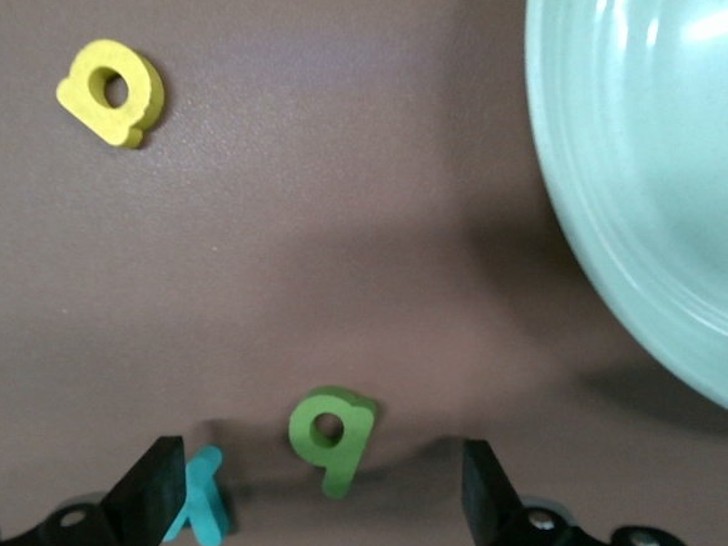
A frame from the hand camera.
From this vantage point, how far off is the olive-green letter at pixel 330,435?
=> 15.5 centimeters.
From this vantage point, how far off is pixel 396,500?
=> 15.7 centimeters.
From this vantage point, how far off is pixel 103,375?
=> 15.7 centimeters.
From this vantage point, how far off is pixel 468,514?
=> 14.0 centimeters.
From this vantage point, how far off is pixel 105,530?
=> 10.2 centimeters.
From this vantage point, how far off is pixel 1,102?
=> 14.5 centimeters.
